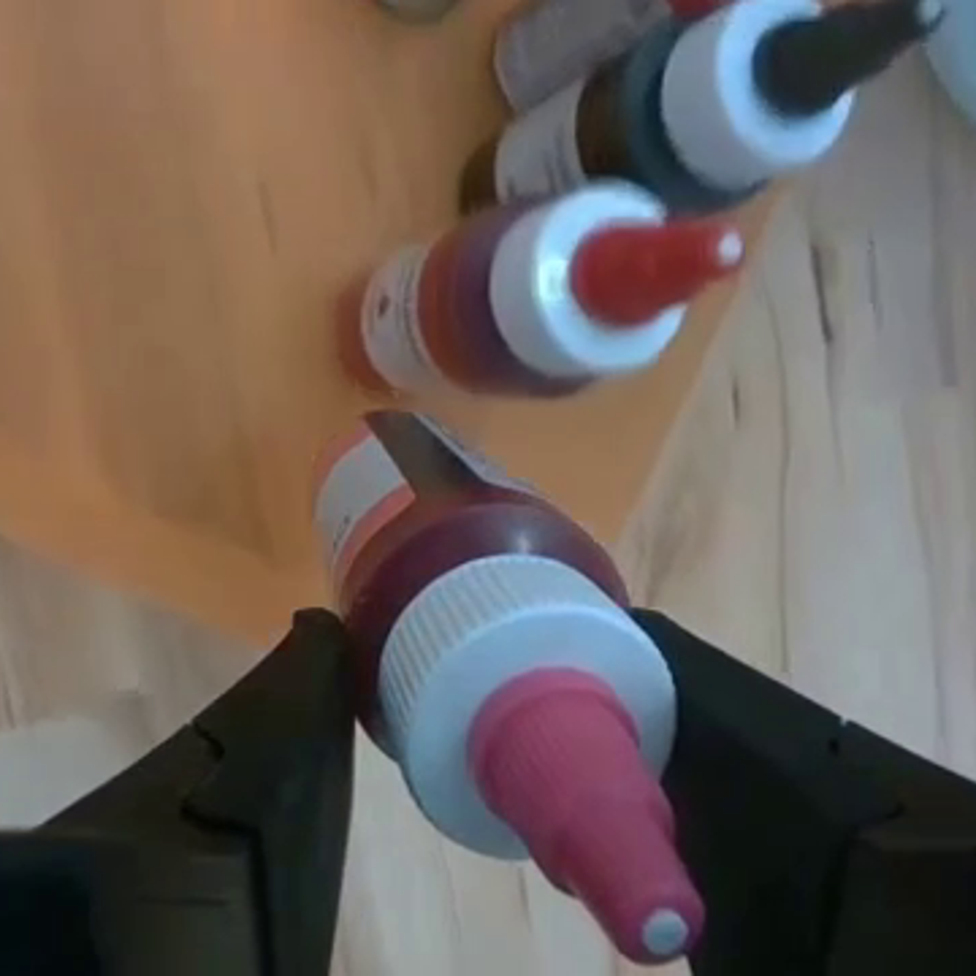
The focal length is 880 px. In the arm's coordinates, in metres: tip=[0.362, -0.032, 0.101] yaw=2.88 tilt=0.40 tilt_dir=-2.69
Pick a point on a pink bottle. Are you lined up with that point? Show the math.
Pink bottle: at (516, 695)
Spot straight below the gripper: (485, 642)
Offset right in the image: about -0.008 m, ignoring height (the point only appears right of the landing spot because of the viewpoint)
Offset up in the image: about 0.003 m
Image right, in the arm's axes = (cos(yaw), sin(yaw)) = (cos(2.88), sin(2.88)) = (-0.966, 0.259)
Image up, in the arm's axes = (-sin(yaw), cos(yaw)) = (-0.259, -0.966)
Move = offset right * image right + offset up * image up = -0.008 * (-0.966, 0.259) + 0.003 * (-0.259, -0.966) = (0.007, -0.005) m
Goal = tip + move = (0.362, -0.032) + (0.007, -0.005) = (0.369, -0.037) m
Length of the move = sqrt(0.007^2 + (-0.005)^2) = 0.009 m
Lined up (within 0.02 m)? 0.009 < 0.02, so yes
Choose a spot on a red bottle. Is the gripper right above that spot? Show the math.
Red bottle: at (521, 310)
Spot straight below the gripper: (485, 642)
Offset right in the image: about 0.015 m
Offset up in the image: about 0.043 m
Image right, in the arm's axes = (cos(yaw), sin(yaw)) = (cos(2.88), sin(2.88)) = (-0.966, 0.259)
Image up, in the arm's axes = (-sin(yaw), cos(yaw)) = (-0.259, -0.966)
Move = offset right * image right + offset up * image up = 0.015 * (-0.966, 0.259) + 0.043 * (-0.259, -0.966) = (-0.026, -0.038) m
Goal = tip + move = (0.362, -0.032) + (-0.026, -0.038) = (0.336, -0.070) m
Length of the move = sqrt((-0.026)^2 + (-0.038)^2) = 0.046 m
Lined up (within 0.02 m)? 0.046 >= 0.02, so no
